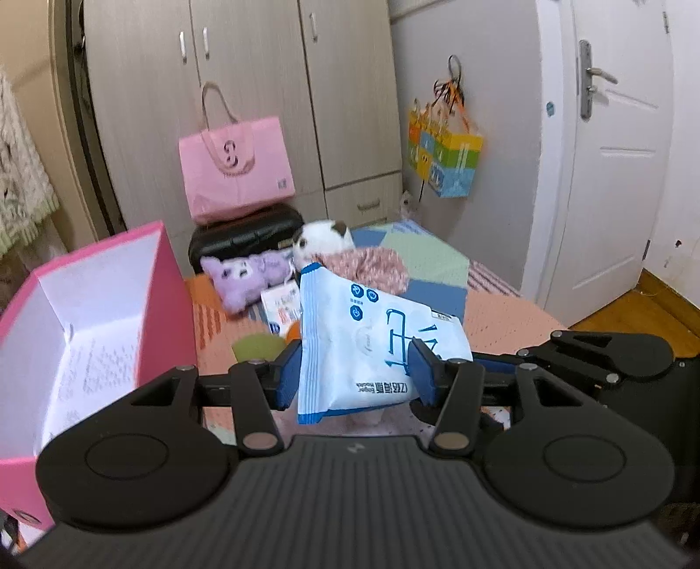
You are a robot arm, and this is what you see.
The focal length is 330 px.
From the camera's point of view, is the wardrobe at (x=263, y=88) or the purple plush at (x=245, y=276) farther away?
wardrobe

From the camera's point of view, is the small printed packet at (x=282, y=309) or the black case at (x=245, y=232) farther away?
black case

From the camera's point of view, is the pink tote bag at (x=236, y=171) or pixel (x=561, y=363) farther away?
pink tote bag at (x=236, y=171)

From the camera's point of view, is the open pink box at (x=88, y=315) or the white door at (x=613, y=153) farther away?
white door

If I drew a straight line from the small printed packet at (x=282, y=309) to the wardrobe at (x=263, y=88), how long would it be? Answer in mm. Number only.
848

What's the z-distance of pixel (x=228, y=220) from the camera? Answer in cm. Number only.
91.1

